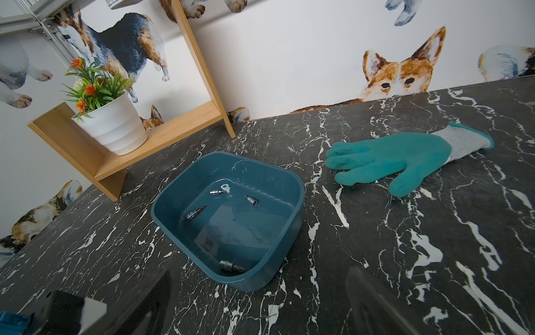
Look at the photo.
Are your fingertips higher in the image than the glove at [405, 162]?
no
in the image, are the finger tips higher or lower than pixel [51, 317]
higher
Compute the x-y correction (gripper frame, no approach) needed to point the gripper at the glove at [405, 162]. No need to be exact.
right: 22cm and down: 3cm
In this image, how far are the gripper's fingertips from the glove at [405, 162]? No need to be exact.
30cm
